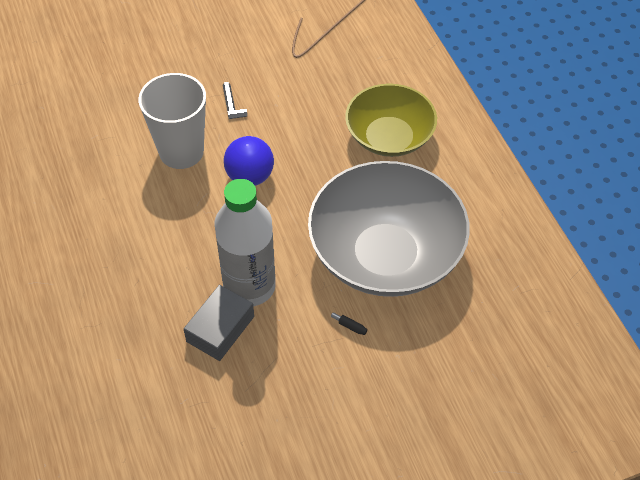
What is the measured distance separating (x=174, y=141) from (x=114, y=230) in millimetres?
119

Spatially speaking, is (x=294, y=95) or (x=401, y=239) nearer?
(x=401, y=239)

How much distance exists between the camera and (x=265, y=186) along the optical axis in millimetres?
1135

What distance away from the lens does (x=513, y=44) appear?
2.529 metres

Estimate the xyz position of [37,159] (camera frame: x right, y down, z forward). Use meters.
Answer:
(-0.328, -0.094, 1.157)

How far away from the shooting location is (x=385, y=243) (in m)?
1.086

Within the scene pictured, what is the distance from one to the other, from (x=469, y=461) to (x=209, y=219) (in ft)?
1.275

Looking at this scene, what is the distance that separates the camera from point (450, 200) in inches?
42.26

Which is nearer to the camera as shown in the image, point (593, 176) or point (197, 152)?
point (197, 152)

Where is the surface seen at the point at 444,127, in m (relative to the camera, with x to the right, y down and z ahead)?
(0.149, -0.134, 1.188)

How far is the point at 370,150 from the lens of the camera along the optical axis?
113.1 centimetres

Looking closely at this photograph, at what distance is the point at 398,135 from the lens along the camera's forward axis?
117.5cm

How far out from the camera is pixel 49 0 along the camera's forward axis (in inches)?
51.61

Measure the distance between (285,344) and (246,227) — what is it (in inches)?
5.73

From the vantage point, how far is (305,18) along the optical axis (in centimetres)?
129.4

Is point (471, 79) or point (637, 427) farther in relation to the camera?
point (471, 79)

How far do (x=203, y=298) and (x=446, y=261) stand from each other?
0.259 metres
